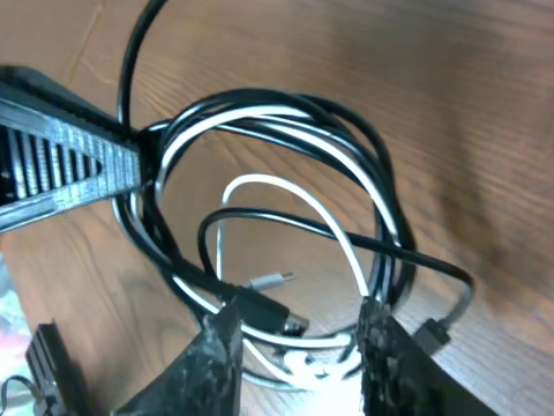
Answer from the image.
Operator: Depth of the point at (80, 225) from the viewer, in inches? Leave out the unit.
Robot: 25.0
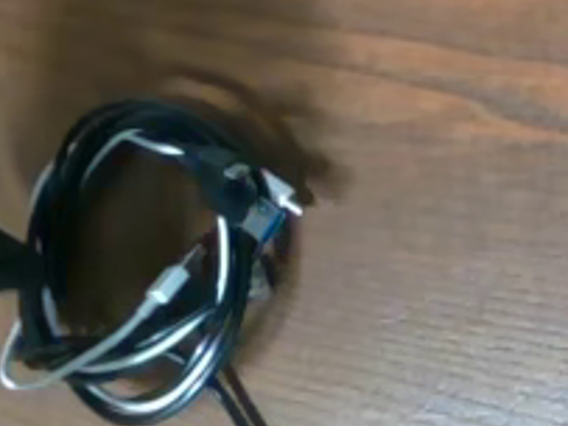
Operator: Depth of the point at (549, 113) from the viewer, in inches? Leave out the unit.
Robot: 11.0
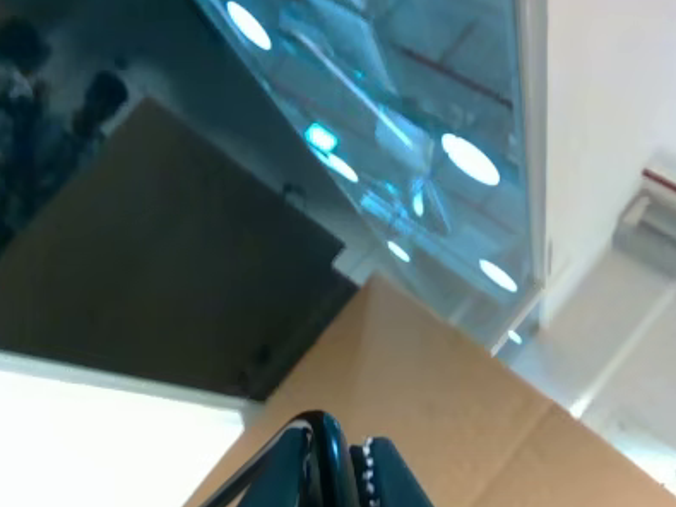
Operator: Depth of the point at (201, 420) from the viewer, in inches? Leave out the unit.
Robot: 38.1
